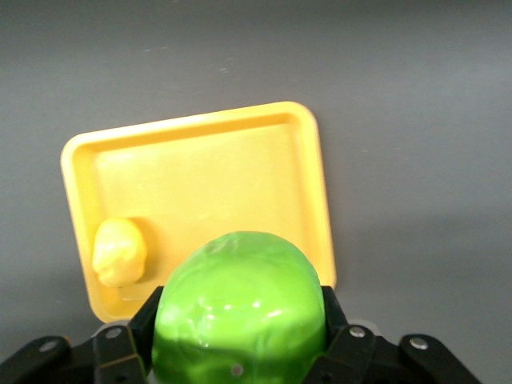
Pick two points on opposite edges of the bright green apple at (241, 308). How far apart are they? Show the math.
Actual span ≈ 6.6 cm
Endpoints: (158, 308), (324, 308)
Span in the image = 324 - 158 = 166 px
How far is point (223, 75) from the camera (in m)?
0.41
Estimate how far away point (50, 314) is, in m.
0.44
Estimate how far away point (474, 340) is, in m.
0.43
